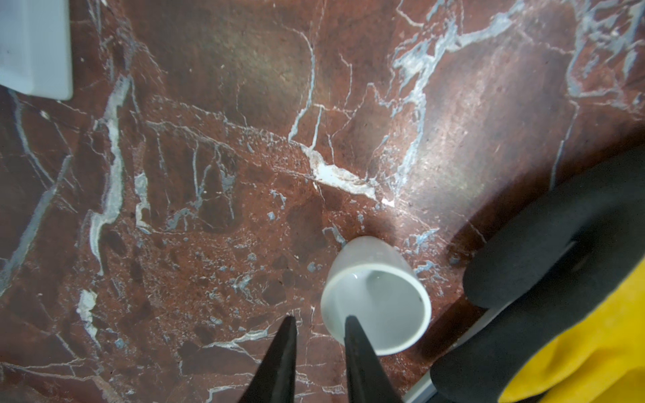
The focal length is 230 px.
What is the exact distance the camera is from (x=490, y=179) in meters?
0.11

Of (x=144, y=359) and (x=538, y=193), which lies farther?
(x=144, y=359)

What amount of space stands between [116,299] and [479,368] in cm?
23.4

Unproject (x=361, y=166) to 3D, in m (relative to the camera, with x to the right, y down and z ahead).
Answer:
(0.020, -0.016, 0.114)

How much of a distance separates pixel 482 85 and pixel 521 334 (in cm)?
10.8

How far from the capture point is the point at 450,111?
0.334ft

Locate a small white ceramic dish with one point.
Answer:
(377, 297)

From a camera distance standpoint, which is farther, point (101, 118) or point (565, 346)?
point (101, 118)

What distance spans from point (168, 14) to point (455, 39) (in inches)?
4.90

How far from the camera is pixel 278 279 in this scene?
14.2 centimetres

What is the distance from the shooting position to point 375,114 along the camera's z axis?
10.5cm

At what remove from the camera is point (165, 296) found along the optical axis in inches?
6.14

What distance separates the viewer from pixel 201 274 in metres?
0.15

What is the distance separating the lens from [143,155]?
12.4 cm

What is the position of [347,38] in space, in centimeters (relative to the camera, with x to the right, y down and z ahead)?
(1.1, -6.5, 9.7)

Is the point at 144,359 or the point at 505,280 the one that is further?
the point at 144,359

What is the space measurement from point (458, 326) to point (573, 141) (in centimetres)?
10.9

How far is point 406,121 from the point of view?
0.345ft
